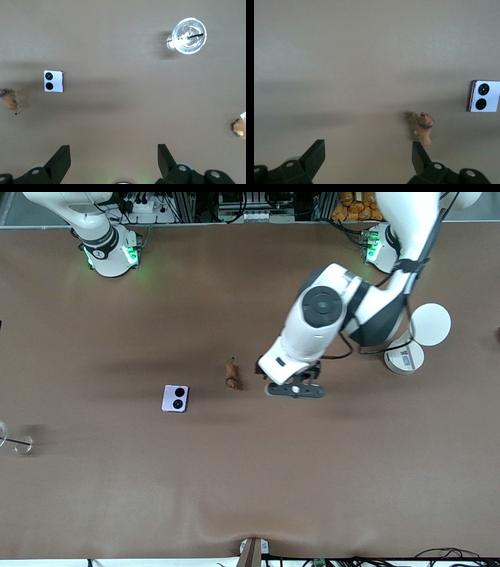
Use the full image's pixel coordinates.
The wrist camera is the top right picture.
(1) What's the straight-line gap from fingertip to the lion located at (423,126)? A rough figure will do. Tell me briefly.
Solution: The Euclidean distance from the gripper fingertips to the lion located at (423,126) is 23 cm.
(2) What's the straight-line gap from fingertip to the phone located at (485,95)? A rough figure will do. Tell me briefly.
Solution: The Euclidean distance from the gripper fingertips to the phone located at (485,95) is 38 cm.
